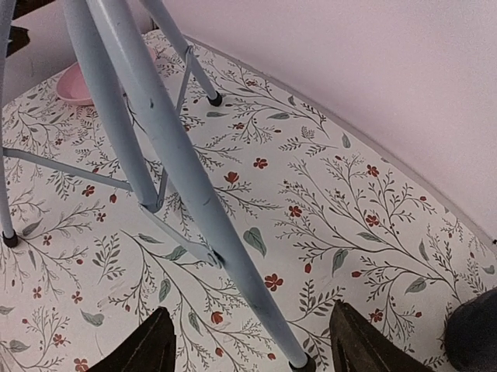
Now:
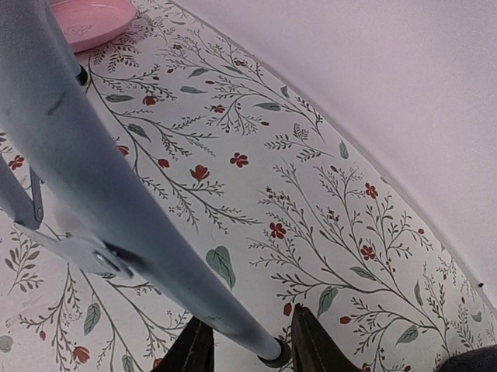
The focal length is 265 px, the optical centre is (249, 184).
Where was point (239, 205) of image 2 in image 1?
[264, 196]
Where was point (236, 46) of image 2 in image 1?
[246, 68]
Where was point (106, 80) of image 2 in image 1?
hidden
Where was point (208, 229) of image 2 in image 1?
[243, 216]
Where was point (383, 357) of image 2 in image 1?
[393, 304]
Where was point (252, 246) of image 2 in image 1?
[277, 224]
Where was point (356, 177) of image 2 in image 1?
[358, 162]
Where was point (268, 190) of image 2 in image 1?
[285, 182]
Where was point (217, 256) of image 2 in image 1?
[251, 235]
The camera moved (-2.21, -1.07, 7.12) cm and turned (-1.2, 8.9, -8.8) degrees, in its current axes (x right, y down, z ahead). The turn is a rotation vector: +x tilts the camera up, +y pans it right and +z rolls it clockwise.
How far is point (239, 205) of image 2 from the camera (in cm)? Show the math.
Same point in image 1: (264, 196)
Lens distortion: small
Corrected for the turn = (264, 196) rotated by (1.2, -8.9, 8.8) degrees = (221, 189)
Parallax in x = 221 − 239 = -18 px
Pixels from centre = 221 − 249 = -28 px
Depth = (focal length × move right − pixels from centre × move ahead) ÷ parallax = (265 × (-2.21) − (-28) × 7.12) ÷ (-18) = (-585.65 − (-199.36)) ÷ (-18) = -386.29 ÷ (-18) = 21.5 cm
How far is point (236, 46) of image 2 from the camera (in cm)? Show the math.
Same point in image 1: (246, 68)
Lens distortion: too large to triangulate
Depth ≈ 37.0 cm
